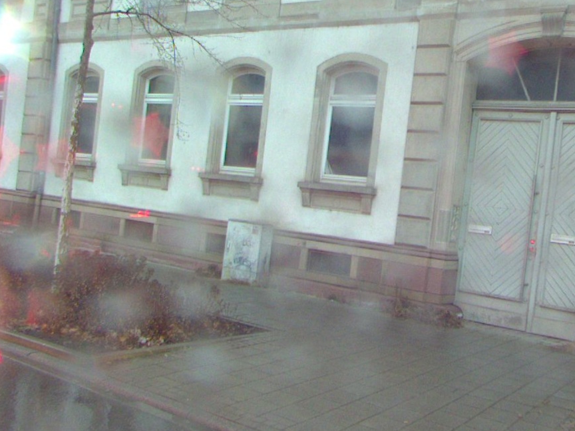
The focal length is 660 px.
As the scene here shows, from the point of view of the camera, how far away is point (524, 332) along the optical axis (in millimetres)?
9139

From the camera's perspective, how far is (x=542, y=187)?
920 centimetres

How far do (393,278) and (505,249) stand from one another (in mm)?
1732

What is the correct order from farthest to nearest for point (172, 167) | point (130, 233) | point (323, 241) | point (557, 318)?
point (130, 233) → point (172, 167) → point (323, 241) → point (557, 318)

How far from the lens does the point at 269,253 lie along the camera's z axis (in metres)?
11.5

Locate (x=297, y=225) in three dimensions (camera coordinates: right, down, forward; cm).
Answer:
(19, 17, 1140)

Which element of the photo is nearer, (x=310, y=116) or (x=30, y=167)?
(x=310, y=116)

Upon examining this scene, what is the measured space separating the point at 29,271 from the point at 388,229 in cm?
506

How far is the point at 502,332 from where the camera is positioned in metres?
9.04

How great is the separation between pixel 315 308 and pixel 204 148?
459cm

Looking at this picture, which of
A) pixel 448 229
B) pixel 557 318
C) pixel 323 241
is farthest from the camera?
pixel 323 241

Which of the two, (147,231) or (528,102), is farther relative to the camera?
(147,231)

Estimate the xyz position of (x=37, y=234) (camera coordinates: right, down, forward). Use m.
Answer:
(-5.67, 0.42, 15.90)

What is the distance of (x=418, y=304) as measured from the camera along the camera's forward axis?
968 cm

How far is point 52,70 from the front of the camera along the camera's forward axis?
1601 centimetres

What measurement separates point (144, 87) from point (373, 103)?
5673mm

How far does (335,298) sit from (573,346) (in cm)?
390

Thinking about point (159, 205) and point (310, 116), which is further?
point (159, 205)

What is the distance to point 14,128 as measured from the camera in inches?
658

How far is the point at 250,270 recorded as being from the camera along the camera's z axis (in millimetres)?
11413

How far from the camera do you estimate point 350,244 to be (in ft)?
35.0

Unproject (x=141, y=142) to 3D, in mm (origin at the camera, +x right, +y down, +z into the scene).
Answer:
(-3036, -1483, 14384)

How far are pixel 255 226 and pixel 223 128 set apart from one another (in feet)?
7.86
